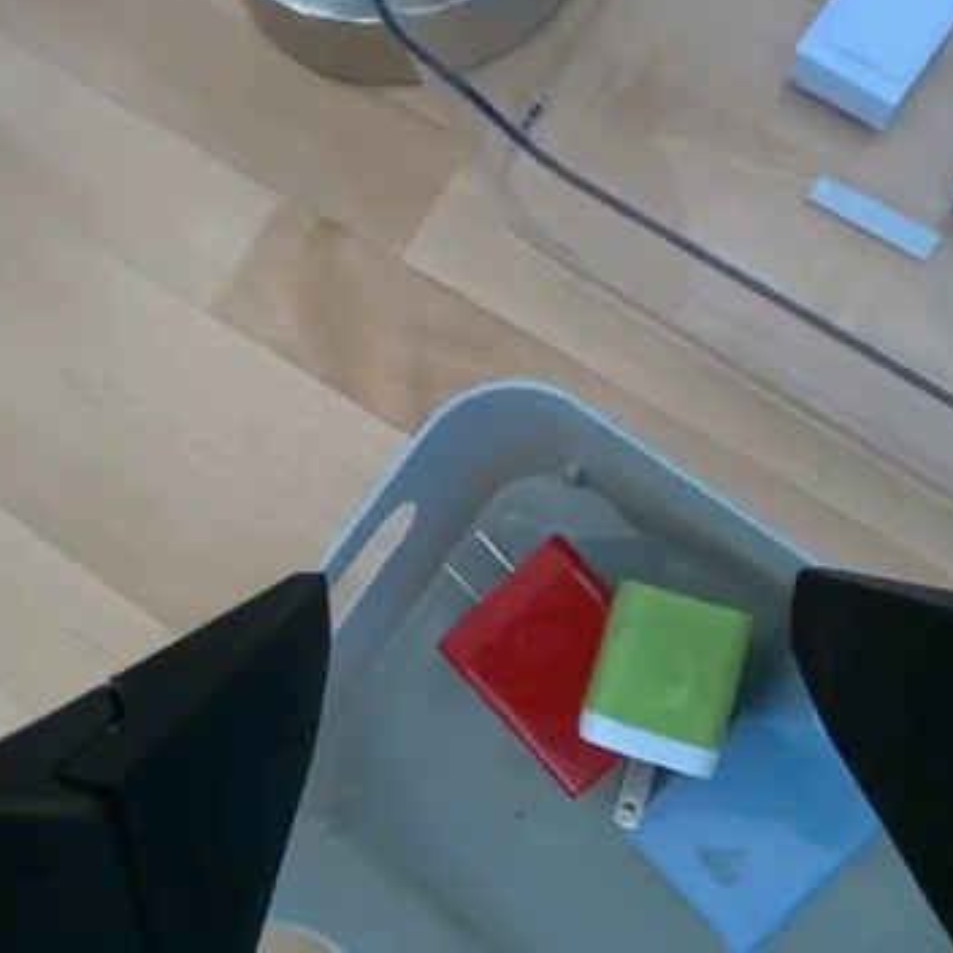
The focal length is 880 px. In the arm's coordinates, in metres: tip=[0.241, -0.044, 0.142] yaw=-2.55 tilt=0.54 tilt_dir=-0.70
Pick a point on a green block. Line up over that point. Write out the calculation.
Green block: pixel (664, 683)
Going straight down, the gripper lands at: (605, 609)
Gap right in the picture ≈ 0.013 m
Gap up in the picture ≈ -0.017 m
Picture right, in the arm's axes = (cos(yaw), sin(yaw)) = (cos(-2.55), sin(-2.55)) = (-0.830, -0.558)
Picture up, in the arm's axes = (-sin(yaw), cos(yaw)) = (0.558, -0.830)
Move = gap right × picture right + gap up × picture up = 0.013 × (-0.830, -0.558) + (-0.017) × (0.558, -0.830) = (-0.020, 0.007) m
Goal = tip + move = (0.241, -0.044) + (-0.020, 0.007) = (0.221, -0.037) m
Distance to move = √((-0.020)² + 0.007²) = 0.021 m
Lined up before moving (within 0.02 m)? 0.021 ≥ 0.02, so no
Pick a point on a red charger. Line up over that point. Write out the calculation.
Red charger: pixel (521, 645)
Going straight down, the gripper lands at: (605, 609)
Gap right in the picture ≈ -0.023 m
Gap up in the picture ≈ -0.010 m
Picture right, in the arm's axes = (cos(yaw), sin(yaw)) = (cos(-2.55), sin(-2.55)) = (-0.830, -0.558)
Picture up, in the arm's axes = (-sin(yaw), cos(yaw)) = (0.558, -0.830)
Move = gap right × picture right + gap up × picture up = -0.023 × (-0.830, -0.558) + (-0.010) × (0.558, -0.830) = (0.014, 0.021) m
Goal = tip + move = (0.241, -0.044) + (0.014, 0.021) = (0.255, -0.023) m
Distance to move = √(0.014² + 0.021²) = 0.025 m
Lined up before moving (within 0.02 m)? 0.025 ≥ 0.02, so no
